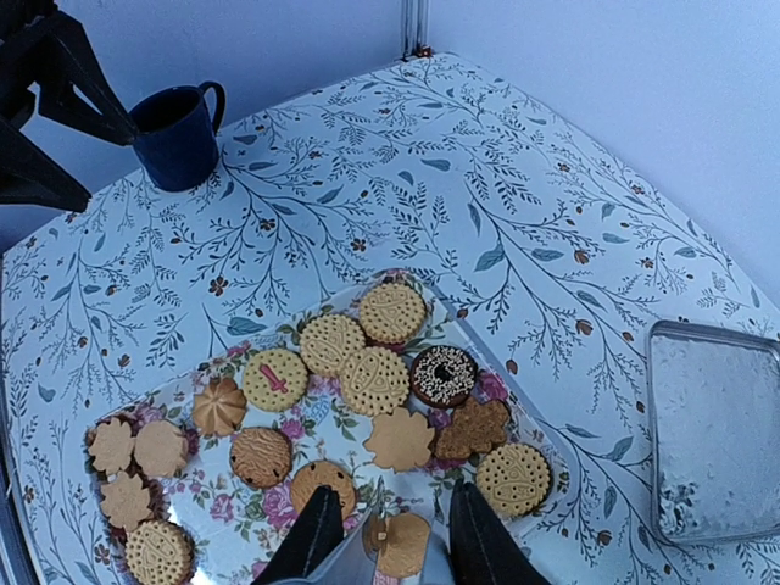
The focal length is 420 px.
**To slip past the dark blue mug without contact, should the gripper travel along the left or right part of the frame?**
Right.

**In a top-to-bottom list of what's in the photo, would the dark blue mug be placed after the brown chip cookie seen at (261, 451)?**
No.

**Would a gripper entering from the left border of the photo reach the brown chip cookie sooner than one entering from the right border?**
Yes.

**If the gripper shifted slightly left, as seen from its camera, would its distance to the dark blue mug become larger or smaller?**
Smaller.

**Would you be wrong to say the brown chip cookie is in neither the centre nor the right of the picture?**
No.

